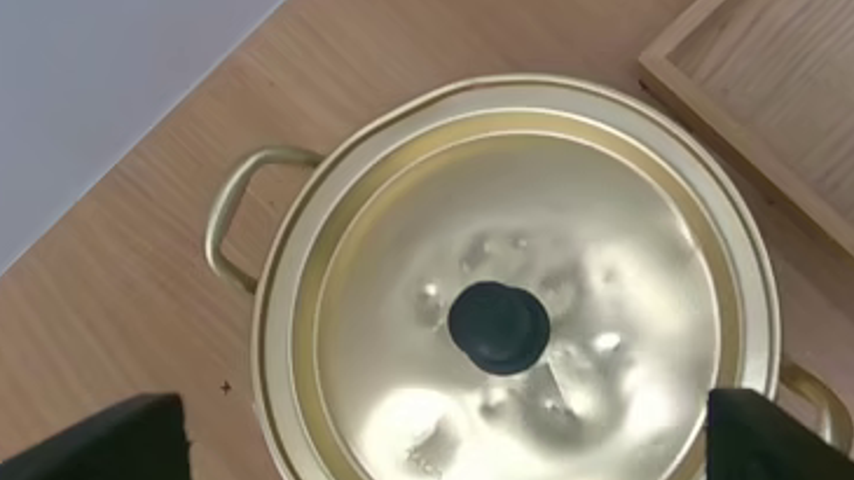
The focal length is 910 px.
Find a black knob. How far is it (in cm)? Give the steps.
Pixel: (497, 324)
Endpoints: (465, 290), (535, 359)
Span in the image = sqrt((535 - 465)^2 + (359 - 290)^2) = 98 px
True span: about 3.0 cm
Distance from the camera = focal length * true span / span in the image = 910 * 3.0 / 98 = 27.9 cm
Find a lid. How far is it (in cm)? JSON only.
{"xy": [518, 282], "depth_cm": 28.9}
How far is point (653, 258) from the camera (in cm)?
28.8
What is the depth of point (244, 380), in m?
0.379
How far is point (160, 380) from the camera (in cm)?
38.6
